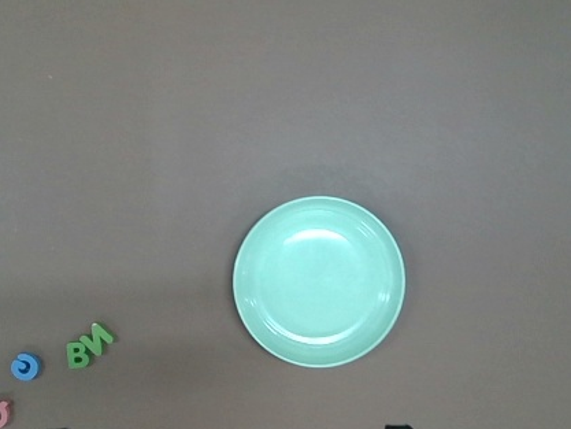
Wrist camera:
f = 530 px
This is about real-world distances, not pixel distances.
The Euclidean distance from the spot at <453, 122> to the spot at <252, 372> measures 383 millimeters.
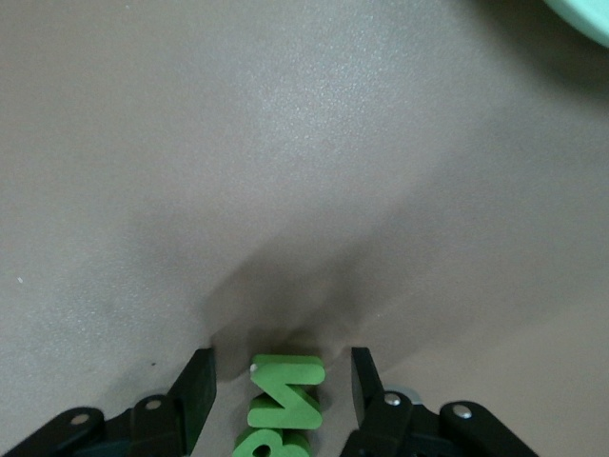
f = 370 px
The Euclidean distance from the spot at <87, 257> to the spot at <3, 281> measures 36 millimeters.
